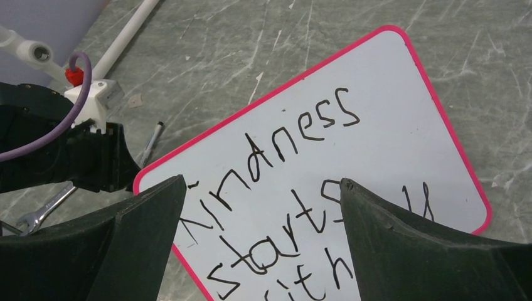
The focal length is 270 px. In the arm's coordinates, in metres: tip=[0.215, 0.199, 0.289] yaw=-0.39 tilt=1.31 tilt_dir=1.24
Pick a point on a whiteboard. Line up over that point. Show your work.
Whiteboard: pixel (351, 122)
Going straight down, the gripper lands at: (301, 231)
Error right in the picture: about 0.067 m
Error up in the picture: about 0.111 m
Picture right, in the arm's axes = (cos(yaw), sin(yaw)) = (cos(-0.39), sin(-0.39)) = (0.925, -0.380)
Picture up, in the arm's axes = (-sin(yaw), cos(yaw)) = (0.380, 0.925)
Move = error right * picture right + error up * picture up = 0.067 * (0.925, -0.380) + 0.111 * (0.380, 0.925) = (0.104, 0.077) m
Target = tip + move = (0.215, 0.199) + (0.104, 0.077) = (0.319, 0.276) m
Length of the move = sqrt(0.104^2 + 0.077^2) = 0.129 m
Lined up before the move (within 0.02 m)? 0.129 >= 0.02, so no
